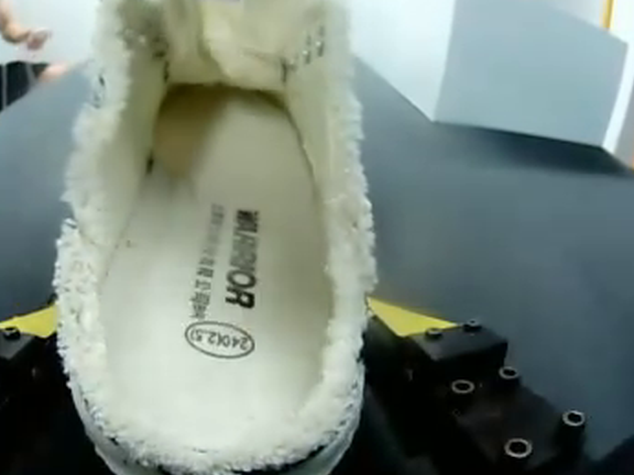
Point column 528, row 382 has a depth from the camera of 126 mm.
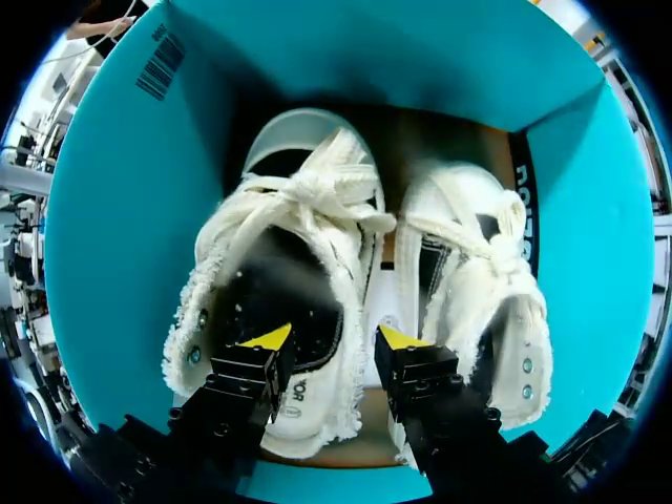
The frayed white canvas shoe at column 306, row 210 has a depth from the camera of 86 mm.
